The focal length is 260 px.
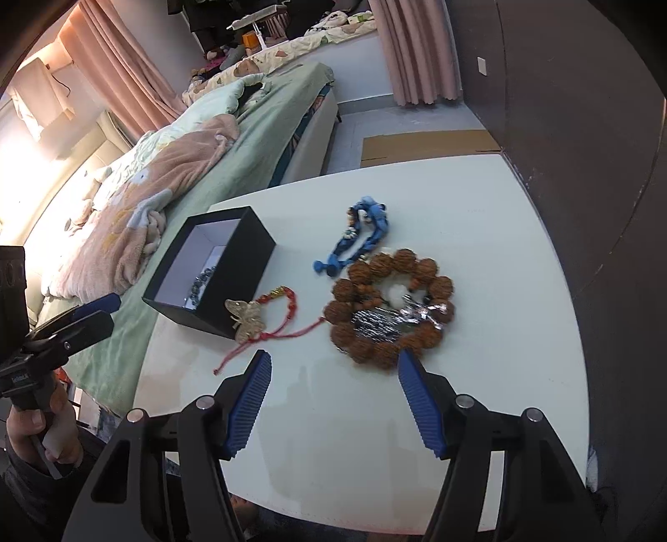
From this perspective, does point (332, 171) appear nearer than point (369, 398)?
No

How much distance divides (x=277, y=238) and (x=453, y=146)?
1.11m

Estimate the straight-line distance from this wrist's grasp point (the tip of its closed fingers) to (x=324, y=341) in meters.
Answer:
0.07

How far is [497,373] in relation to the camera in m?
0.14

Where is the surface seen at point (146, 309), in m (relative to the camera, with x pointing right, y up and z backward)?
(-0.282, -0.036, -0.310)

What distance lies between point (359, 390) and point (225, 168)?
531 mm

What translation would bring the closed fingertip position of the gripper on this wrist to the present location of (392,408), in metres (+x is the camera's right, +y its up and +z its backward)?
(0.038, -0.046, -0.027)

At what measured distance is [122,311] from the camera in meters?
0.33

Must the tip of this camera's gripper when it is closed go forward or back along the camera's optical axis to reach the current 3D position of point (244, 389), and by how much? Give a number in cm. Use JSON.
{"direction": "back", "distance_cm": 4.3}

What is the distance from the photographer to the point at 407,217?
23.8cm

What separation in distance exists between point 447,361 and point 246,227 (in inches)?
8.17

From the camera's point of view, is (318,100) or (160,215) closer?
(160,215)

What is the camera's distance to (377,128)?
1.26m

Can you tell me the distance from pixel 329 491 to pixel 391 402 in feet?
0.26

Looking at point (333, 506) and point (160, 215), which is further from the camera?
point (160, 215)

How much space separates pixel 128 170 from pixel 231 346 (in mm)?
1310

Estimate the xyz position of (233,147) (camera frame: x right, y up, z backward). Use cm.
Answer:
(-25.6, 35.2, -55.1)

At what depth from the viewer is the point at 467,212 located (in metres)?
0.22

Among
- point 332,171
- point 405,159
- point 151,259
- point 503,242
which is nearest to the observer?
point 503,242

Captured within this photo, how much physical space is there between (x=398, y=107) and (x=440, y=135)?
0.54 metres

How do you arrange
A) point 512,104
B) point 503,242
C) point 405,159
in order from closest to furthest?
point 503,242, point 512,104, point 405,159

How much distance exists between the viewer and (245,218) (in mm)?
227

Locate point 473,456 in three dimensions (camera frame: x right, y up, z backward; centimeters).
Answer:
(3.6, -4.4, -4.7)

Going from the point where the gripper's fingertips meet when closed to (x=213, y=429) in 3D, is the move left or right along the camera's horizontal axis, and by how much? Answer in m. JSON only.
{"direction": "left", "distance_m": 0.039}

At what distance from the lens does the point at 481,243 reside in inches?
7.71

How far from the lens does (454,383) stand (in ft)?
0.49

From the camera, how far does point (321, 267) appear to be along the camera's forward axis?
23.5 centimetres
